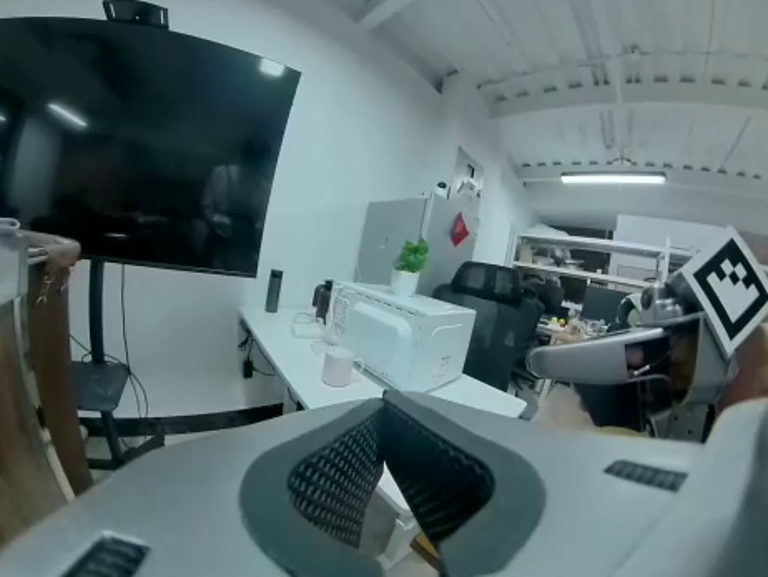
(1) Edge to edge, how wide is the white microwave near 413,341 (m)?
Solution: About 0.25 metres.
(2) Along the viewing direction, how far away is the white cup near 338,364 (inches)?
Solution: About 26 inches.
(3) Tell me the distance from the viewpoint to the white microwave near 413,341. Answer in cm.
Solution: About 65 centimetres.
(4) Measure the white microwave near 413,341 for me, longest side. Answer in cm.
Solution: About 49 centimetres.
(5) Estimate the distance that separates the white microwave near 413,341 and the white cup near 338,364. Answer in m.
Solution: About 0.21 metres.
